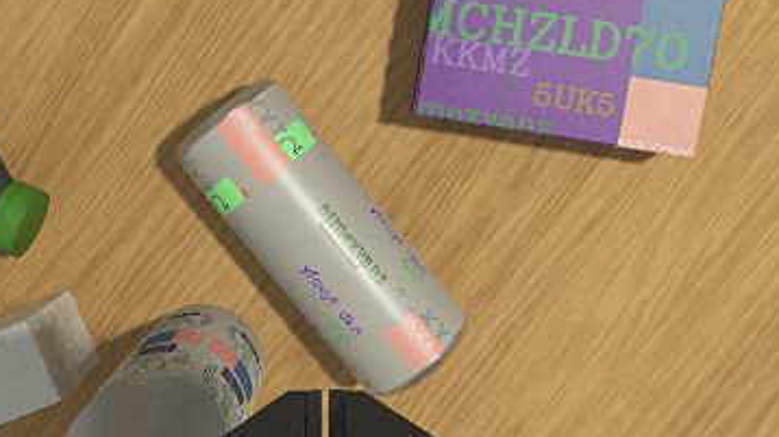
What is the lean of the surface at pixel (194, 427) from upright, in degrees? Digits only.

26

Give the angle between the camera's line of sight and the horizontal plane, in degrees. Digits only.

81

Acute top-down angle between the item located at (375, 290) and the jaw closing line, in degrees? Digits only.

52

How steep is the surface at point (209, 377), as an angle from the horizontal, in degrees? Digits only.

90

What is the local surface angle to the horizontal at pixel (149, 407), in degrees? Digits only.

64

